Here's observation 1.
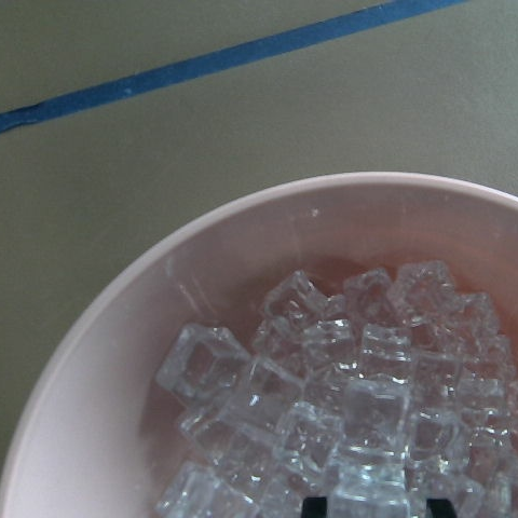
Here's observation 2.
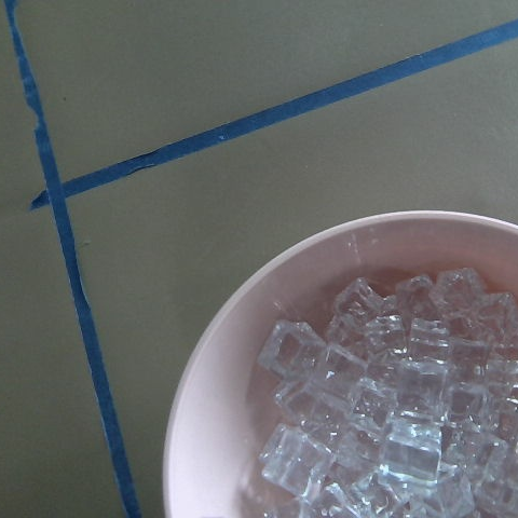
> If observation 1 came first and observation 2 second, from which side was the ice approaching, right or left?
left
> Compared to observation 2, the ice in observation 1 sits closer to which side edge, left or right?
left
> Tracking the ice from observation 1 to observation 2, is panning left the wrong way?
yes
